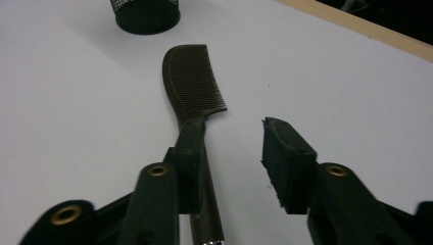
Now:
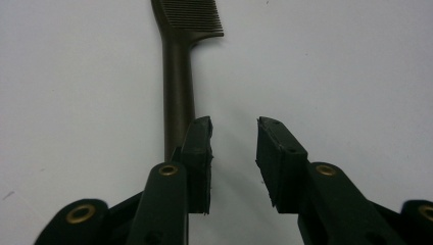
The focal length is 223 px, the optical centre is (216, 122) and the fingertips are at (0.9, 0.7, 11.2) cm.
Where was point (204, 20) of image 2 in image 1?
[209, 99]
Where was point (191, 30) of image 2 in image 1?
[200, 108]
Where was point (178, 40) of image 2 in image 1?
[191, 116]
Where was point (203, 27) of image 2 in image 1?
[209, 104]
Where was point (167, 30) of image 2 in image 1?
[181, 110]
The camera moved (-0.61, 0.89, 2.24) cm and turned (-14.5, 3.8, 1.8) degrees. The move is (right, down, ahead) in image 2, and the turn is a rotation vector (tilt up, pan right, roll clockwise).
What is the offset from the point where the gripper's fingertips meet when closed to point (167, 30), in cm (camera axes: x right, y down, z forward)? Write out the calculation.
Same point in image 1: (181, 110)
Lens distortion: small
Corrected for the turn = (181, 110) rotated by (14.5, -3.8, -1.8) degrees = (162, 52)
Parallax in y = 52 − 30 = 22 px
Pixels from centre = 52 − 122 = -70 px
Depth = (focal length × move down − pixels from centre × move ahead) ÷ parallax = (223 × 0.89 − (-70) × 2.24) ÷ 22 = (198.47 − (-156.8)) ÷ 22 = 355.27 ÷ 22 = 16.1 cm
Right of the camera = (x − centre x) × depth ÷ focal length = (167 − 216) × 16.1 ÷ 223 = -3.5 cm
Down from the camera = (y − centre y) × depth ÷ focal length = (30 − 122) × 16.1 ÷ 223 = -6.6 cm
Offset = (right, down, depth) − fingertips = (-3.5, -6.6, 16.1) − (0.9, 0.7, 11.2) = (-4.4, -7.3, 4.9) cm
Would closing now pinch that exact spot? no
